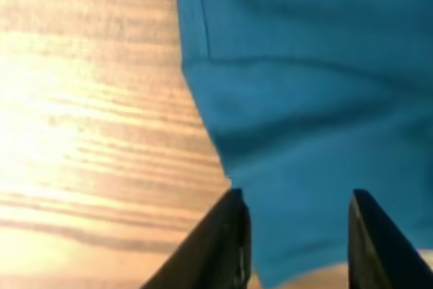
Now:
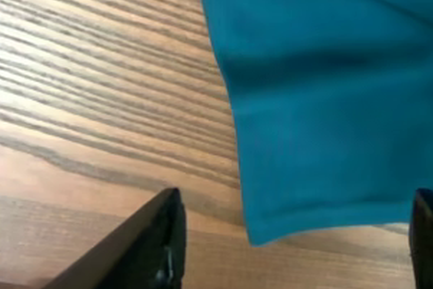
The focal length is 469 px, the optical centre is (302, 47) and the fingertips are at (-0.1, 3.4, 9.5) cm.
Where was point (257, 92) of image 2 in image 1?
[250, 157]
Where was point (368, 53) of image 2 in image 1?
[339, 112]
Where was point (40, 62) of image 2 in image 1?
[62, 157]
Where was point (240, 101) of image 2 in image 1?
[237, 167]
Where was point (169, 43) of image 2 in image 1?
[167, 127]
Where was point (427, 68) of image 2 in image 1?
[392, 116]
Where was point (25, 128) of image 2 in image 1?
[53, 213]
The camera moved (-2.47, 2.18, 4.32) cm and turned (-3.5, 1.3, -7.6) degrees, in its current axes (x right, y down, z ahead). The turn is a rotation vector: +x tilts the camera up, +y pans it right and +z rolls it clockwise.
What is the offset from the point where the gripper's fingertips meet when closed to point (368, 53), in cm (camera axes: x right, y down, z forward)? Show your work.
Same point in image 1: (339, 112)
Lens distortion: small
With the camera's turn undone = (339, 112) rotated by (3.5, -1.3, 7.6) degrees = (321, 87)
Shift in x = 321 - 368 = -47 px
Pixels from centre = 321 - 302 = 19 px
Depth = (focal length · move right - pixels from centre · move ahead) / shift = (469 · (-2.47) - 19 · 4.32) / (-47) = (-1158.43 - 82.08) / (-47) = -1240.51 / (-47) = 26.4 cm
Right of the camera = (x - centre x) · depth / focal length = (368 - 302) · 26.4 / 469 = 3.7 cm
Down from the camera = (y - centre y) · depth / focal length = (53 - 47) · 26.4 / 469 = 0.3 cm
Offset = (right, down, depth) - fingertips = (3.7, 0.3, 26.4) - (-0.1, 3.4, 9.5) = (3.8, -3.1, 16.9) cm
Between the fingers? no
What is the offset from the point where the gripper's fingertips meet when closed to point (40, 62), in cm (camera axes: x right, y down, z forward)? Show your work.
Same point in image 1: (62, 157)
Lens distortion: small
With the camera's turn undone = (62, 157) rotated by (3.5, -1.3, 7.6) degrees = (40, 95)
Shift in y = 95 - 62 = 33 px
Pixels from centre = 95 - 47 = 48 px
Depth = (focal length · move down - pixels from centre · move ahead) / shift = (469 · 2.18 - 48 · 4.32) / 33 = (1022.42 - 207.36) / 33 = 815.06 / 33 = 24.7 cm
Right of the camera = (x - centre x) · depth / focal length = (40 - 302) · 24.7 / 469 = -13.8 cm
Down from the camera = (y - centre y) · depth / focal length = (62 - 47) · 24.7 / 469 = 0.8 cm
Offset = (right, down, depth) - fingertips = (-13.8, 0.8, 24.7) - (-0.1, 3.4, 9.5) = (-13.7, -2.6, 15.2) cm
Between the fingers? no
